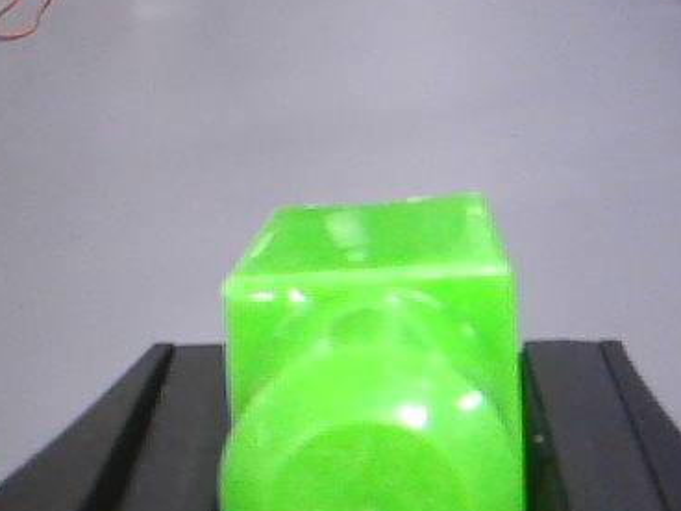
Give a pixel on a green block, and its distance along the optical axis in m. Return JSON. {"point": [367, 274], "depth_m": 0.10}
